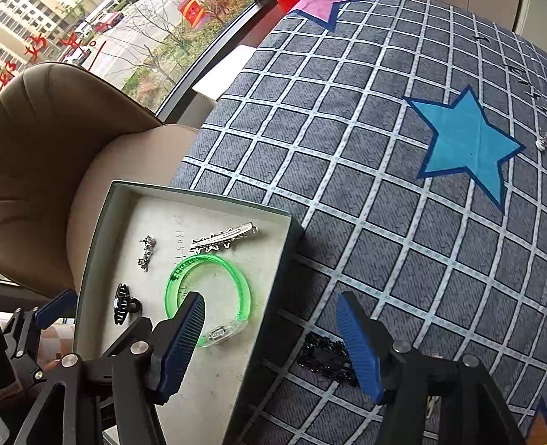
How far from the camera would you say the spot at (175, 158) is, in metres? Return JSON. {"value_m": 0.443}
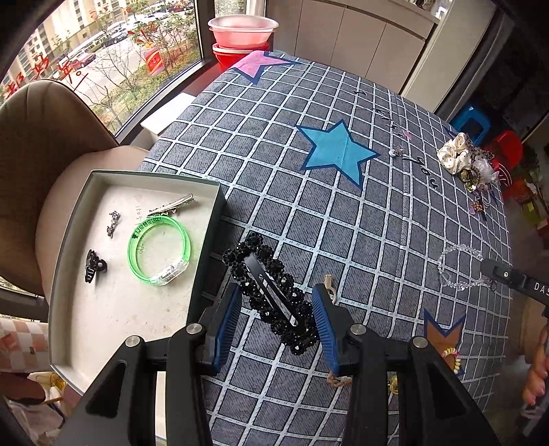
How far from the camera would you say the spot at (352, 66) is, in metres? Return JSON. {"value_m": 1.147}
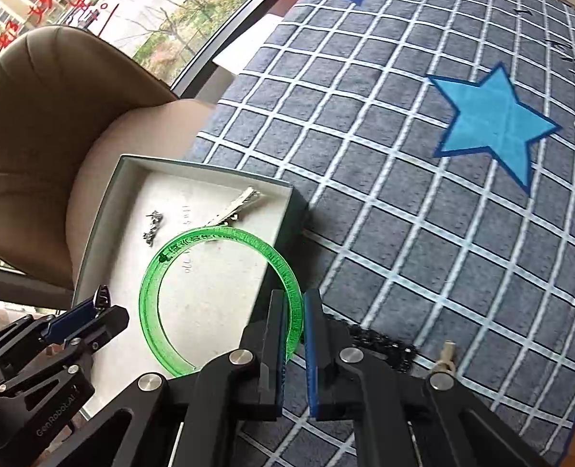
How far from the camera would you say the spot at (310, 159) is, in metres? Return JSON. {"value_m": 0.238}
